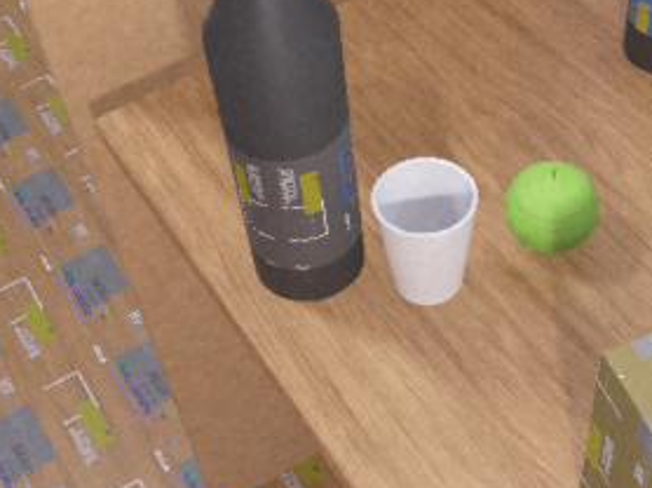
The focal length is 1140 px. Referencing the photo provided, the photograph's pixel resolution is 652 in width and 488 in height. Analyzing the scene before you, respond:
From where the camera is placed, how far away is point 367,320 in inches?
33.49

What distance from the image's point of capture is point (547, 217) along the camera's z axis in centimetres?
82.8

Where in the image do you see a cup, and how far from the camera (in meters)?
(425, 209), 0.853 meters

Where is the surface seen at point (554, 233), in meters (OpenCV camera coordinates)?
(0.168, -0.008, 0.832)

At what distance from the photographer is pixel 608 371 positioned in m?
0.615

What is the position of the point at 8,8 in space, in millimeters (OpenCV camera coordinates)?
(-711, -527, 2545)

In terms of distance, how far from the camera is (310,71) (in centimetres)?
69.8

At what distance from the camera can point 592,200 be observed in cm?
83.6

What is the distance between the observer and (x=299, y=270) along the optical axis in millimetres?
838

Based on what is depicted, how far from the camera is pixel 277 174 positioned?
75.8cm

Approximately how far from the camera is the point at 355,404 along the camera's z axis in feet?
2.641
